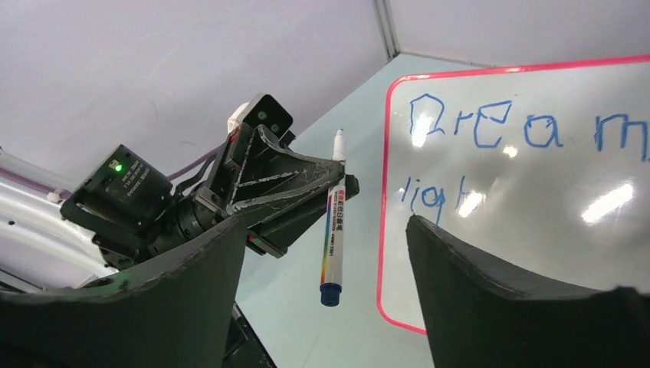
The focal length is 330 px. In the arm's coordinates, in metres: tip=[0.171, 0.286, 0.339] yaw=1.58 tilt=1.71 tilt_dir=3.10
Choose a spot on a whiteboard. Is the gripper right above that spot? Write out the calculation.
Whiteboard: at (515, 142)
Where the gripper would land: (341, 247)
Offset right in the picture ≈ 0.144 m
Offset up in the picture ≈ 0.166 m
Picture right, in the arm's axes = (cos(yaw), sin(yaw)) = (cos(1.58), sin(1.58)) = (-0.009, 1.000)
Picture up, in the arm's axes = (-sin(yaw), cos(yaw)) = (-1.000, -0.009)
Move = offset right × picture right + offset up × picture up = 0.144 × (-0.009, 1.000) + 0.166 × (-1.000, -0.009) = (-0.167, 0.143) m
Goal = tip + move = (0.171, 0.286) + (-0.167, 0.143) = (0.004, 0.429) m
Length of the move = √((-0.167)² + 0.143²) = 0.220 m
Lined up (within 0.02 m)? 0.220 ≥ 0.02, so no
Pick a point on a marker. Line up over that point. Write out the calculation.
Marker: at (333, 249)
Where the gripper would land: (341, 247)
Offset right in the picture ≈ -0.004 m
Offset up in the picture ≈ 0.000 m
Picture right, in the arm's axes = (cos(yaw), sin(yaw)) = (cos(1.58), sin(1.58)) = (-0.009, 1.000)
Picture up, in the arm's axes = (-sin(yaw), cos(yaw)) = (-1.000, -0.009)
Move = offset right × picture right + offset up × picture up = -0.004 × (-0.009, 1.000) + 0.000 × (-1.000, -0.009) = (0.000, -0.004) m
Goal = tip + move = (0.171, 0.286) + (0.000, -0.004) = (0.171, 0.282) m
Length of the move = √(0.000² + (-0.004)²) = 0.004 m
Lined up before moving (within 0.02 m)? 0.004 < 0.02, so yes
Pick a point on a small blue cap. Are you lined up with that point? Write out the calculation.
Small blue cap: at (330, 289)
Where the gripper would land: (341, 247)
Offset right in the picture ≈ -0.006 m
Offset up in the picture ≈ -0.020 m
Picture right, in the arm's axes = (cos(yaw), sin(yaw)) = (cos(1.58), sin(1.58)) = (-0.009, 1.000)
Picture up, in the arm's axes = (-sin(yaw), cos(yaw)) = (-1.000, -0.009)
Move = offset right × picture right + offset up × picture up = -0.006 × (-0.009, 1.000) + (-0.020) × (-1.000, -0.009) = (0.020, -0.006) m
Goal = tip + move = (0.171, 0.286) + (0.020, -0.006) = (0.191, 0.280) m
Length of the move = √(0.020² + (-0.006)²) = 0.021 m
Lined up (within 0.02 m)? 0.021 ≥ 0.02, so no
